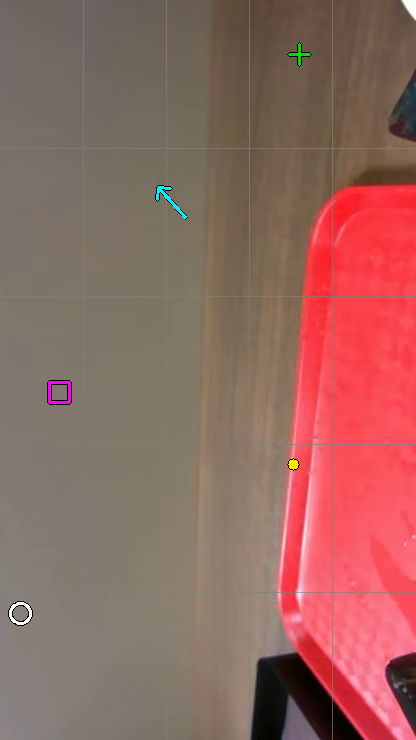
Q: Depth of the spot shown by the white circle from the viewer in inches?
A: 26.1 inches
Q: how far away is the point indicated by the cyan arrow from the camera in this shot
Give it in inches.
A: 22.9 inches
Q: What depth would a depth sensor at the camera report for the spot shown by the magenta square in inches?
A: 23.7 inches
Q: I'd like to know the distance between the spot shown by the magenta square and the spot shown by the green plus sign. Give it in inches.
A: 16.0 inches
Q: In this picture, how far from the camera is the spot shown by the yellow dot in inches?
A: 18.0 inches
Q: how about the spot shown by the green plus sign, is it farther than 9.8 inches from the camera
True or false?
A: true
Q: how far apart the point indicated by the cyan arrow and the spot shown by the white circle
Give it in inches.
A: 21.6 inches
